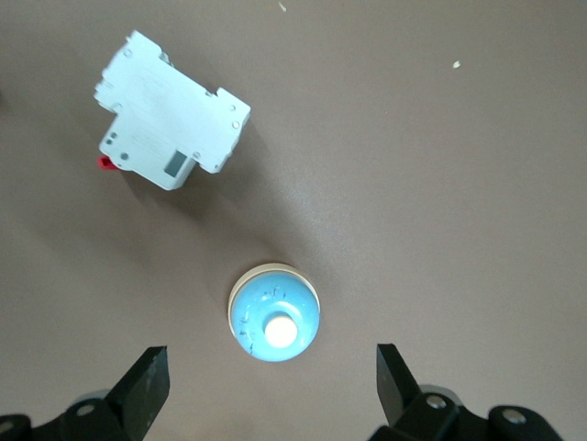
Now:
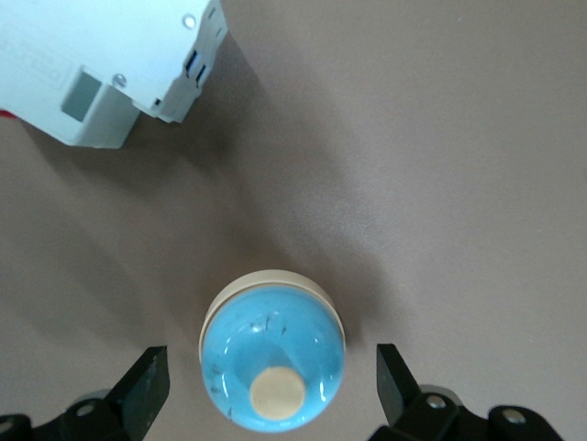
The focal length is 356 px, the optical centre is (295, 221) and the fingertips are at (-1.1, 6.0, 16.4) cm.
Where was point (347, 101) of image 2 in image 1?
[320, 159]
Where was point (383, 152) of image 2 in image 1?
[342, 190]
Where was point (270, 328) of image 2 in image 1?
[276, 294]
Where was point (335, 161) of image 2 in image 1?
[312, 195]
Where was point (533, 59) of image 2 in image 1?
[431, 135]
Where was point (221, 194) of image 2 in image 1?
[242, 215]
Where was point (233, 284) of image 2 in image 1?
[250, 271]
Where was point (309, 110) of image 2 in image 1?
[297, 164]
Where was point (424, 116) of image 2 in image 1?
[367, 168]
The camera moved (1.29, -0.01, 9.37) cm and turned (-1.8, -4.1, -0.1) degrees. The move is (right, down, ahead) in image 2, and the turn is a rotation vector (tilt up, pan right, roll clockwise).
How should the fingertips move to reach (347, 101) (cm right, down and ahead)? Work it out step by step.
Same point in image 1: (320, 159)
Lens distortion: small
Corrected for the turn = (320, 159) rotated by (1.8, 4.1, 0.1) degrees = (346, 147)
Parallax in y = 147 - 101 = 46 px
Pixels from centre = 147 - 221 = -74 px
Depth = (focal length * move down - pixels from centre * move ahead) / parallax = (356 * (-0.01) - (-74) * 9.37) / 46 = (-3.56 - (-693.38)) / 46 = 689.82 / 46 = 15.0 cm
Right of the camera = (x - centre x) * depth / focal length = (347 - 295) * 15.0 / 356 = 2.2 cm
Down from the camera = (y - centre y) * depth / focal length = (101 - 221) * 15.0 / 356 = -5.1 cm
Offset = (right, down, depth) - fingertips = (2.2, -5.1, 15.0) - (-1.1, 6.0, 16.4) = (3.3, -11.1, -1.4) cm
Would the fingertips close on that exact spot? no
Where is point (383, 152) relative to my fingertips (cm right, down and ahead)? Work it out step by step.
Same point in image 1: (342, 190)
Lens distortion: small
Corrected for the turn = (342, 190) rotated by (1.8, 4.1, 0.1) degrees = (368, 178)
Parallax in y = 178 - 152 = 26 px
Pixels from centre = 178 - 221 = -43 px
Depth = (focal length * move down - pixels from centre * move ahead) / parallax = (356 * (-0.01) - (-43) * 9.37) / 26 = (-3.56 - (-402.91)) / 26 = 399.35 / 26 = 15.4 cm
Right of the camera = (x - centre x) * depth / focal length = (383 - 295) * 15.4 / 356 = 3.8 cm
Down from the camera = (y - centre y) * depth / focal length = (152 - 221) * 15.4 / 356 = -3.0 cm
Offset = (right, down, depth) - fingertips = (3.8, -3.0, 15.4) - (-1.1, 6.0, 16.4) = (4.9, -9.0, -1.0) cm
Would the fingertips close on that exact spot? no
